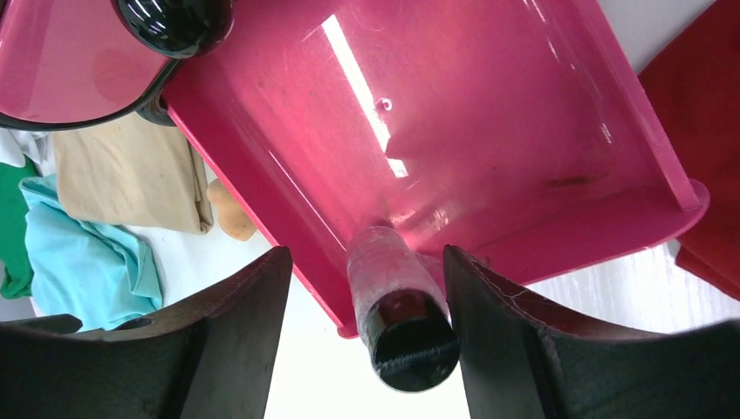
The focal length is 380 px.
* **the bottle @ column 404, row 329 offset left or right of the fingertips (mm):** 12 to the right
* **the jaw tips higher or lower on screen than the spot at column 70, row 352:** higher
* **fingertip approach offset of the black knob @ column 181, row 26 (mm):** 21
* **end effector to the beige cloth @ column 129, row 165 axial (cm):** 18
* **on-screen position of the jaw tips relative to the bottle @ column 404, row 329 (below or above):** above
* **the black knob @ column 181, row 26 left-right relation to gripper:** left
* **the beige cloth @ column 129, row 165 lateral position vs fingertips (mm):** 230 to the left
